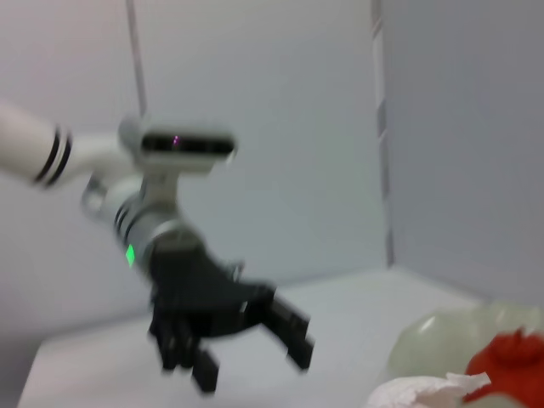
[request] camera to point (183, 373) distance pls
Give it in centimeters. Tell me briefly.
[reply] The camera is separated from point (183, 373) by 60.2 cm.
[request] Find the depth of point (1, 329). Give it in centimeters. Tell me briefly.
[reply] The range from the camera to point (1, 329) is 76.9 cm.
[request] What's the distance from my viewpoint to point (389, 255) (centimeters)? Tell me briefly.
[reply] Point (389, 255) sits 94.3 cm from the camera.
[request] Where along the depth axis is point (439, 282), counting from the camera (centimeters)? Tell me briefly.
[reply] By my estimate, point (439, 282) is 82.1 cm from the camera.
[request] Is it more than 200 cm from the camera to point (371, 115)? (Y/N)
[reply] N
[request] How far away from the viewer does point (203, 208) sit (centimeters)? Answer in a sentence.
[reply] The distance between the camera and point (203, 208) comes out to 84.6 cm.
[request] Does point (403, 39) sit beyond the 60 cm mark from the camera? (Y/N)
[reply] Y
